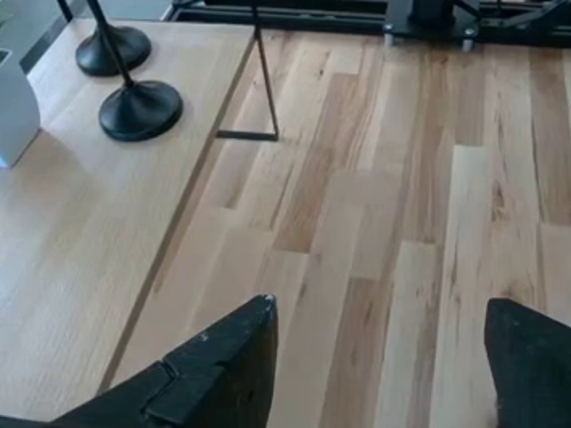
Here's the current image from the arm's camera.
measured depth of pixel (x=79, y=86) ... 49.1 cm
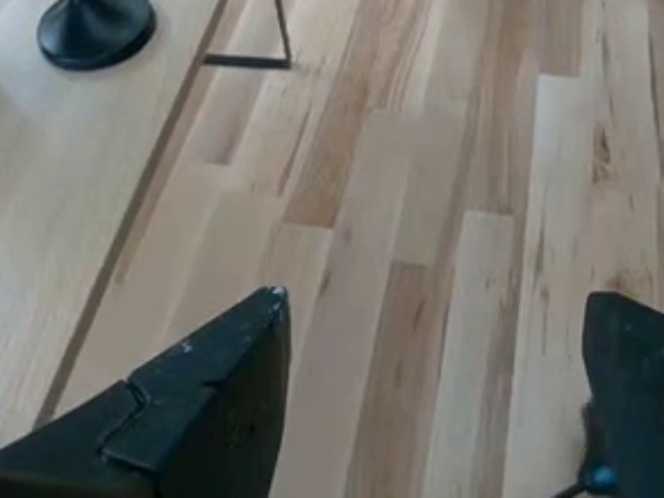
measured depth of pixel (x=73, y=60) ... 42.1 cm
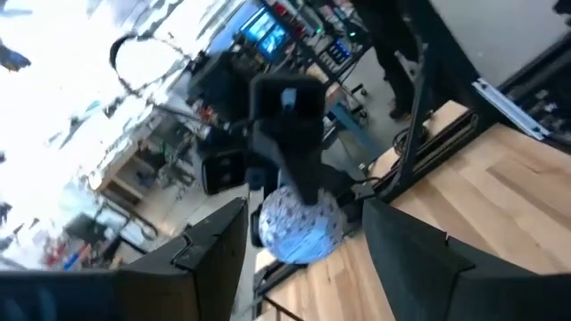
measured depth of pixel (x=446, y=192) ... 59.5 cm
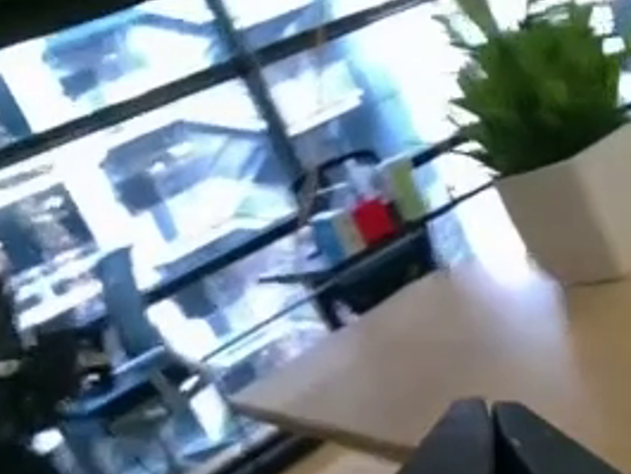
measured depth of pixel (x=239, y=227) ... 393.1 cm
